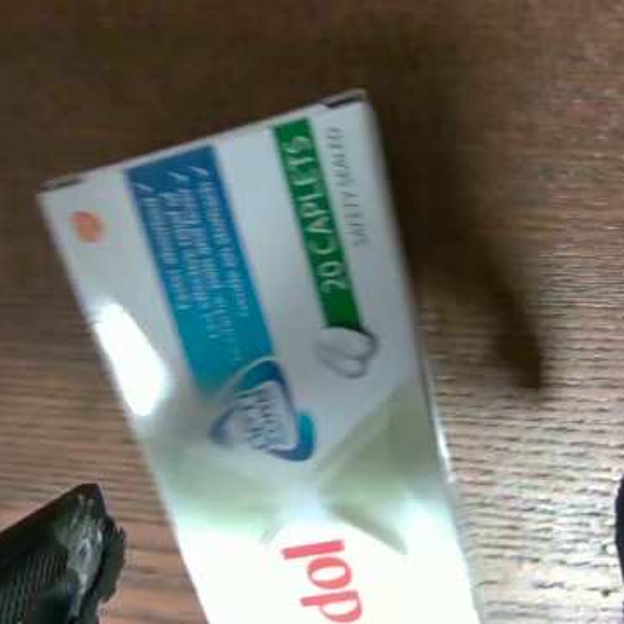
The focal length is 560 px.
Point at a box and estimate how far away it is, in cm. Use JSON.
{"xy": [227, 236], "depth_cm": 8.3}
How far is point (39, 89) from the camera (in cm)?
10.6
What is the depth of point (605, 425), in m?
0.116
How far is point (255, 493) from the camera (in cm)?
9.4
